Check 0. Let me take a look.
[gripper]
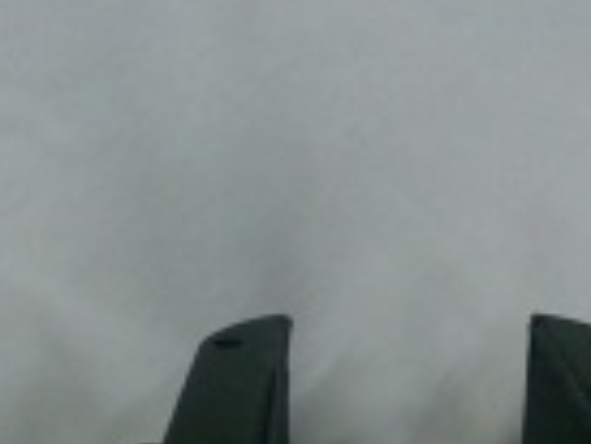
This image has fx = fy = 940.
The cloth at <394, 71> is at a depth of 146 mm.
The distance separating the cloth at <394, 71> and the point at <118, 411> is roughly 71 mm.
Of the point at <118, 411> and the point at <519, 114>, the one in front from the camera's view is the point at <118, 411>.
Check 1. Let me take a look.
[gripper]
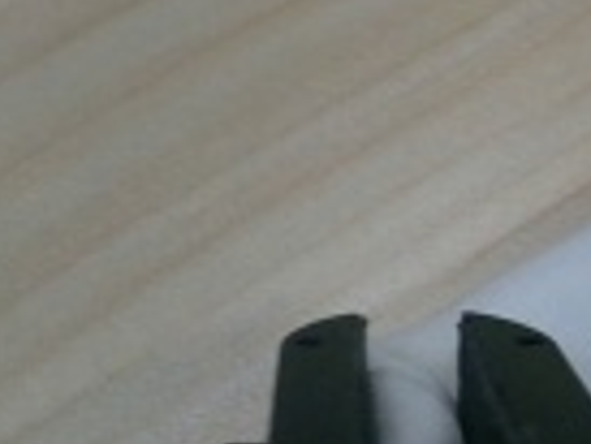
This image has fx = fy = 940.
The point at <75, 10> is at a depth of 141 mm.
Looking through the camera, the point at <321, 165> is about 131 mm away.
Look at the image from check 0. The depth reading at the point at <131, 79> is 147 mm.
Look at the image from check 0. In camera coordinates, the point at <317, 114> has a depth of 140 mm.
